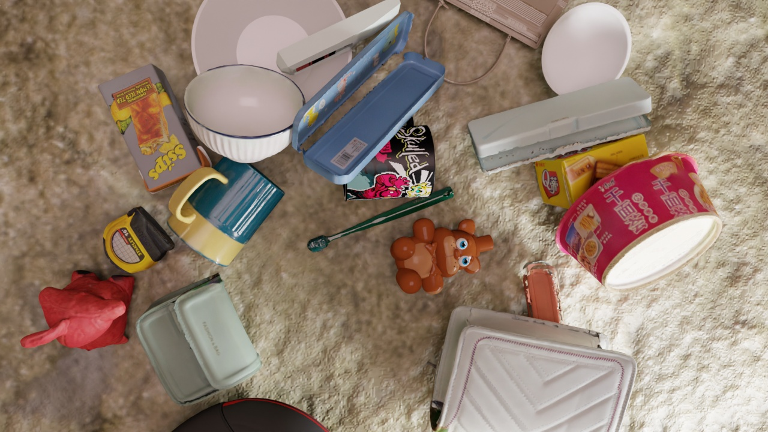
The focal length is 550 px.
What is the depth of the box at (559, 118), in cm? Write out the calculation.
Edge pixels: (474, 148), (651, 99)
Physical size: about 21.5 cm
Size in the image = sqrt((651 - 474)^2 + (148 - 99)^2) = 184 px
Distance from the camera = focal length * physical size / size in the image = 550 * 21.5 / 184 = 64.3 cm
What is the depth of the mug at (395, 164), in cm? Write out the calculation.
Edge pixels: (343, 185), (433, 185)
Physical size: about 10.4 cm
Size in the image = 433 - 343 = 90 px
Distance from the camera = focal length * physical size / size in the image = 550 * 10.4 / 90 = 63.6 cm
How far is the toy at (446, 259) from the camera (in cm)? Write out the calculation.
Edge pixels: (390, 247), (493, 247)
Physical size: about 12.3 cm
Size in the image = 493 - 390 = 103 px
Distance from the camera = focal length * physical size / size in the image = 550 * 12.3 / 103 = 65.7 cm
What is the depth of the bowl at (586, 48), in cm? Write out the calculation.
Edge pixels: (586, 3), (586, 87)
Physical size: about 10.1 cm
Size in the image = 87 - 3 = 84 px
Distance from the camera = focal length * physical size / size in the image = 550 * 10.1 / 84 = 66.1 cm
